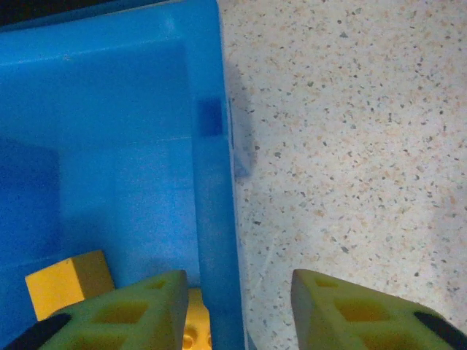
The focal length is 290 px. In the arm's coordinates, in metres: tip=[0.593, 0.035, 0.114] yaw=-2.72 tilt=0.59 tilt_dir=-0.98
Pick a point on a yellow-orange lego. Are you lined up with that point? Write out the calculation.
Yellow-orange lego: pixel (197, 333)
Spot straight below the gripper: (238, 283)
Offset right in the picture ≈ -0.032 m
Offset up in the picture ≈ -0.045 m
Picture right, in the arm's axes = (cos(yaw), sin(yaw)) = (cos(-2.72), sin(-2.72)) = (-0.912, -0.409)
Picture up, in the arm's axes = (-sin(yaw), cos(yaw)) = (0.409, -0.912)
Move = offset right · picture right + offset up · picture up = -0.032 · (-0.912, -0.409) + (-0.045) · (0.409, -0.912) = (0.011, 0.054) m
Target = tip + move = (0.593, 0.035) + (0.011, 0.054) = (0.604, 0.089) m
Distance to move = √(0.011² + 0.054²) = 0.055 m
Lined up (within 0.02 m)? 0.055 ≥ 0.02, so no
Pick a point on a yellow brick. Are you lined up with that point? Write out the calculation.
Yellow brick: pixel (80, 277)
Spot straight below the gripper: (238, 283)
Offset right in the picture ≈ -0.101 m
Offset up in the picture ≈ -0.013 m, after correcting for the viewing angle (in raw pixels, the point is above the landing spot)
Picture right, in the arm's axes = (cos(yaw), sin(yaw)) = (cos(-2.72), sin(-2.72)) = (-0.912, -0.409)
Picture up, in the arm's axes = (-sin(yaw), cos(yaw)) = (0.409, -0.912)
Move = offset right · picture right + offset up · picture up = -0.101 · (-0.912, -0.409) + (-0.013) · (0.409, -0.912) = (0.087, 0.053) m
Target = tip + move = (0.593, 0.035) + (0.087, 0.053) = (0.680, 0.088) m
Distance to move = √(0.087² + 0.053²) = 0.102 m
Lined up (within 0.02 m)? 0.102 ≥ 0.02, so no
